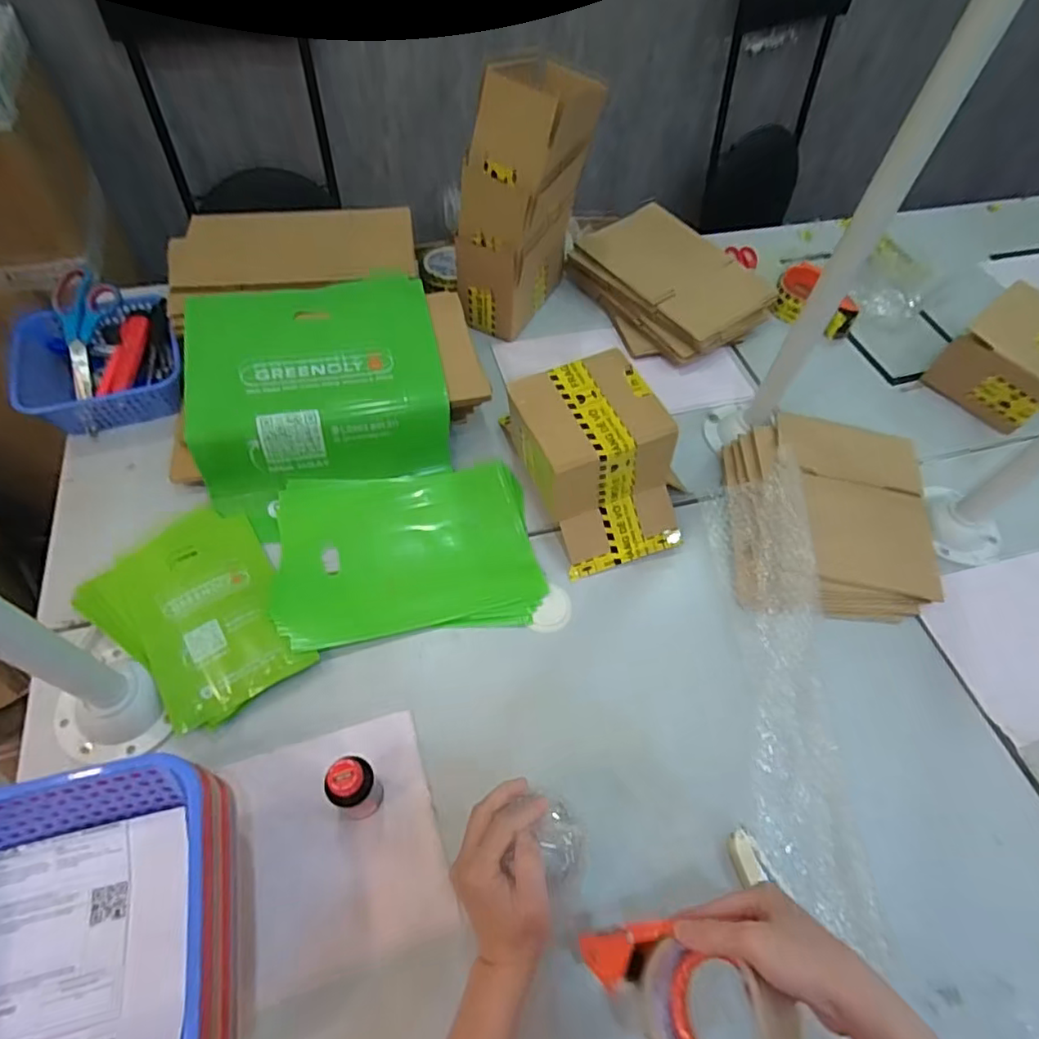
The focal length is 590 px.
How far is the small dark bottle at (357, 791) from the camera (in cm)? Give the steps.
Edges: (353, 755), (353, 819)
Real span ≈ 5.7 cm
Span in the image = 819 - 755 = 64 px
Distance from the camera = focal length * real span / span in the image = 590 * 5.7 / 64 = 52.5 cm
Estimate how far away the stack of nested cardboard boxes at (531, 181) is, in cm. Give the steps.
Edges: (551, 58), (481, 331)
Real span ≈ 40.4 cm
Span in the image = sqrt((551 - 481)^2 + (331 - 58)^2) = 282 px
Distance from the camera = focal length * real span / span in the image = 590 * 40.4 / 282 = 84.5 cm
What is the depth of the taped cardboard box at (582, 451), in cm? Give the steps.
Edges: (569, 362), (635, 559)
Real span ≈ 25.6 cm
Span in the image = sqrt((635 - 569)^2 + (559 - 362)^2) = 208 px
Distance from the camera = focal length * real span / span in the image = 590 * 25.6 / 208 = 72.6 cm
